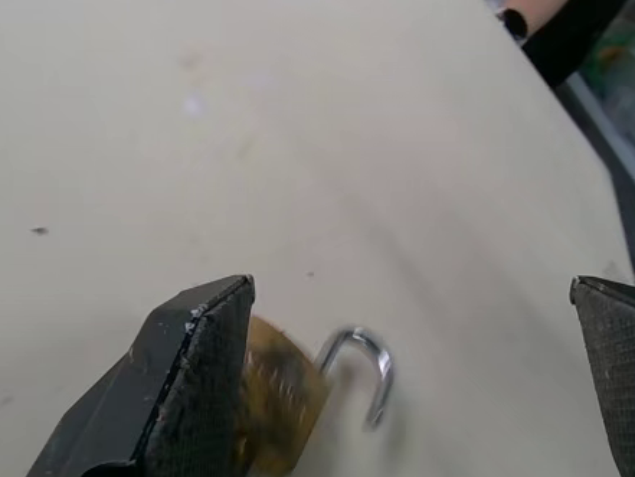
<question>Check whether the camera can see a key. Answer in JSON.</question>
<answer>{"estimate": false}</answer>
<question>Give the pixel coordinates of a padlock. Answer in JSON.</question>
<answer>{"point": [280, 401]}</answer>
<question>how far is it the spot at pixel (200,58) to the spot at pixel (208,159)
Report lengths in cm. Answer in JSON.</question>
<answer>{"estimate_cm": 3.9}</answer>
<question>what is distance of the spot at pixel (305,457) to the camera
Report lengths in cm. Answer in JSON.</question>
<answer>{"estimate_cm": 11.4}</answer>
